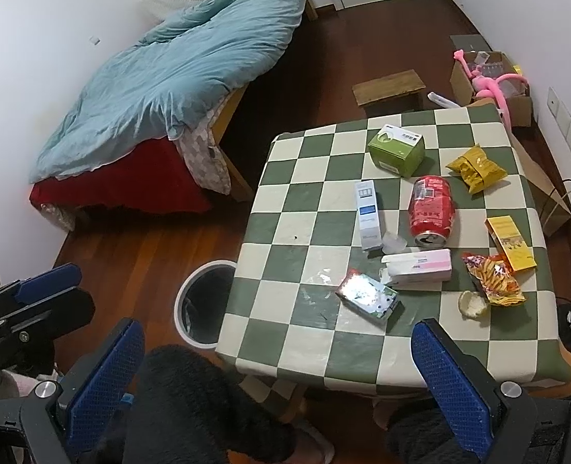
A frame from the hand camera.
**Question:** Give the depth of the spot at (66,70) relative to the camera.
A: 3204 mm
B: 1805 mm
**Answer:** B

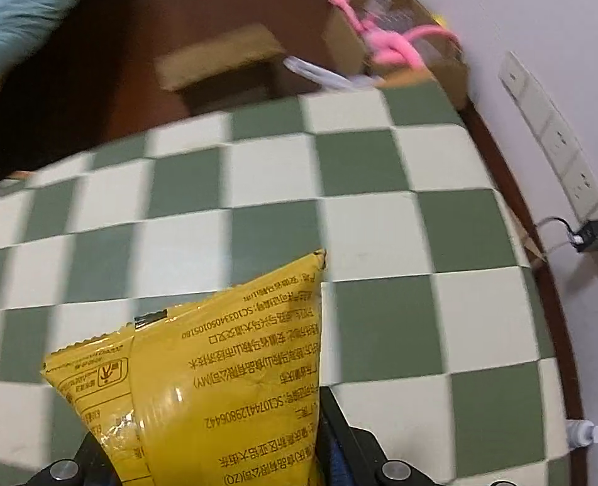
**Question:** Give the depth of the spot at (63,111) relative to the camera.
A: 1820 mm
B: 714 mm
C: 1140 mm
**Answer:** C

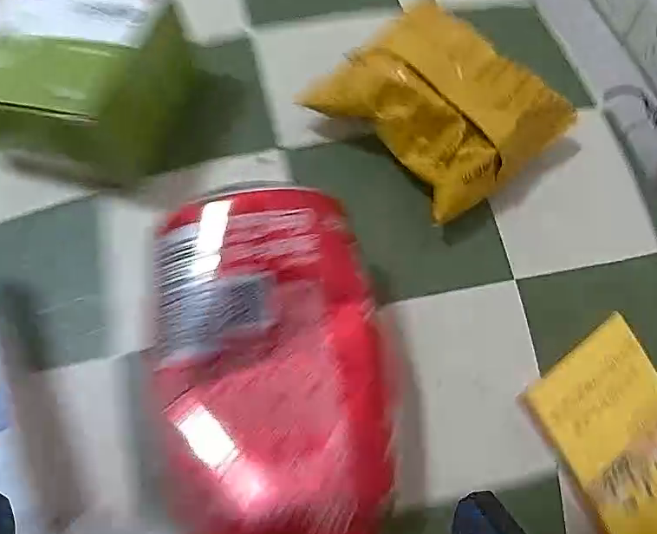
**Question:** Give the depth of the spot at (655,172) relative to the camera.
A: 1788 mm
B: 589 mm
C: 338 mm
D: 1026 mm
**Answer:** B

